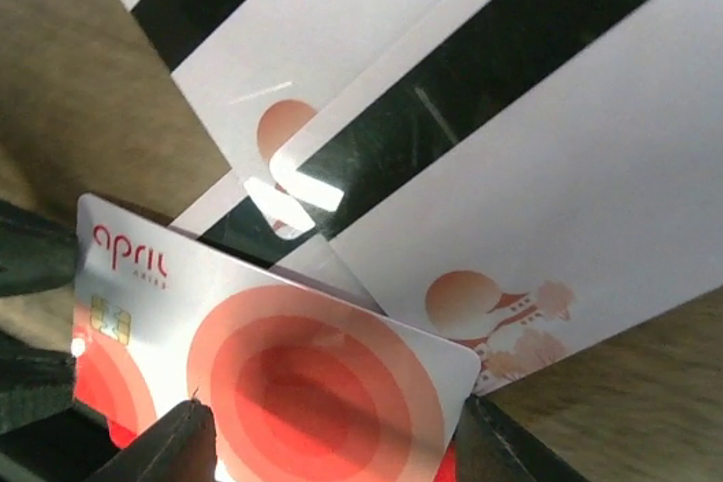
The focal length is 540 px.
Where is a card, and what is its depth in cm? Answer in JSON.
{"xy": [335, 400], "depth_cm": 9.9}
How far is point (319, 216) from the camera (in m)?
0.09
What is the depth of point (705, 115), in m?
0.07
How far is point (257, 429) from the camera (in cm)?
10.9
